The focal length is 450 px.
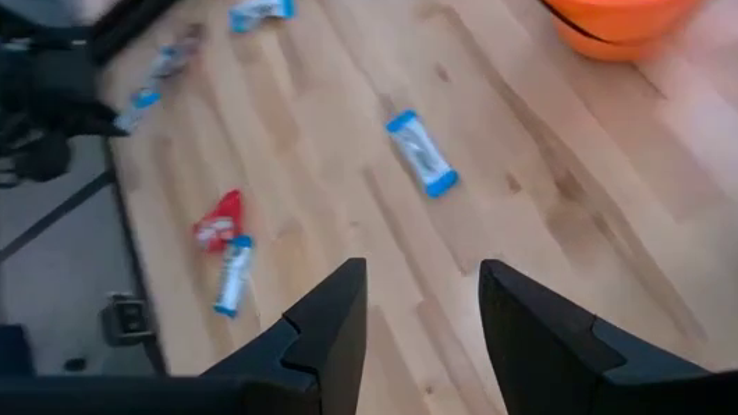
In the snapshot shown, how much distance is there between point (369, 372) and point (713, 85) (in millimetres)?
398

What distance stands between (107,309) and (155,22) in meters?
0.436

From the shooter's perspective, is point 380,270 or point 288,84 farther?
point 288,84

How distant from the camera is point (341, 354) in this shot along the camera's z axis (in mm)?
76

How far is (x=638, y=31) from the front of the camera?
0.306 metres

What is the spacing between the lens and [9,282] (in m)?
2.158

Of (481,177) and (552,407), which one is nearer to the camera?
(552,407)

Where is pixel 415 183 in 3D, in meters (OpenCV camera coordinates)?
(0.048, -0.025, 0.462)

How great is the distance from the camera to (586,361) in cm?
6.0

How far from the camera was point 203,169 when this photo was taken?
0.592m

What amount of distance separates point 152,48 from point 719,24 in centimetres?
70.7

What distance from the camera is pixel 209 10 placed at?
657 millimetres

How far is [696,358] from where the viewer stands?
33.0 centimetres

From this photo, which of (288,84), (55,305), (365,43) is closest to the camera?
(365,43)

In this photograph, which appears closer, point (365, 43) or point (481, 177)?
point (481, 177)

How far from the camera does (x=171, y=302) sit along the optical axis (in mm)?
565

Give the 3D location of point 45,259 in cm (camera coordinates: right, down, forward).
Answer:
(-144.2, 23.4, 208.2)

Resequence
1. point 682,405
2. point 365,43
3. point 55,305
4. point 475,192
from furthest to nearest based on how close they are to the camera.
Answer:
point 55,305 → point 365,43 → point 475,192 → point 682,405

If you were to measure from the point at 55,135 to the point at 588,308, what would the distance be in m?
0.574

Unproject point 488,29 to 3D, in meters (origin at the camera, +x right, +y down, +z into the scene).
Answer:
(0.124, -0.185, 0.465)

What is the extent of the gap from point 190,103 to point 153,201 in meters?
0.140

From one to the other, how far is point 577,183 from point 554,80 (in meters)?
0.104

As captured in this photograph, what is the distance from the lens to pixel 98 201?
2011 millimetres
